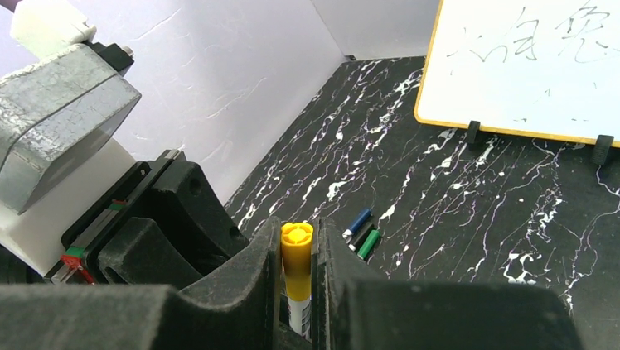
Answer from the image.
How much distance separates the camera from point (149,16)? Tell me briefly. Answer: Approximately 65.5 cm.
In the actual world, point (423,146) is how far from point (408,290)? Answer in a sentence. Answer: I'd say 55.3 cm.
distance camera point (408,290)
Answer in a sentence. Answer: The depth is 3.3 cm.
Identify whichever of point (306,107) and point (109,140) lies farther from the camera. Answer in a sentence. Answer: I'd go with point (306,107).
